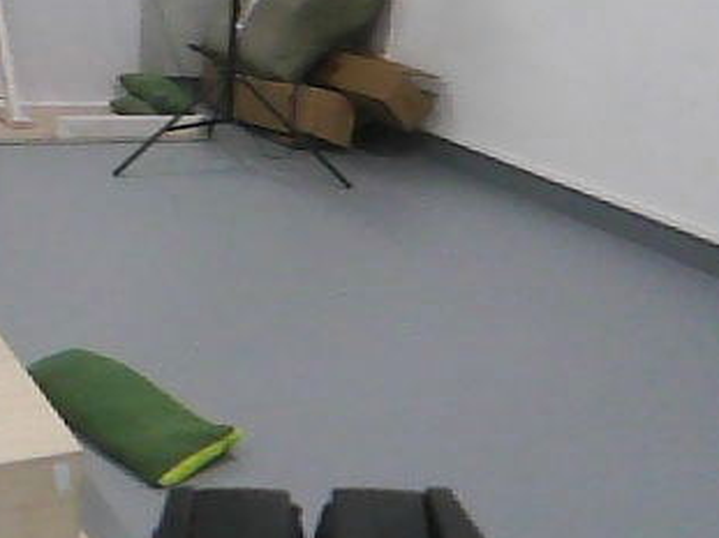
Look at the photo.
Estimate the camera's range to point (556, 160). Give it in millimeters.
Looks like 4034 mm.
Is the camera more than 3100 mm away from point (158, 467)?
No.
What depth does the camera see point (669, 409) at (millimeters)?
About 2548 mm.
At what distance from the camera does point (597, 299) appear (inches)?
Close to 126.1 in.
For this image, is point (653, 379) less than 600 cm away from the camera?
Yes.
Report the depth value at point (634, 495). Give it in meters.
2.162 m.
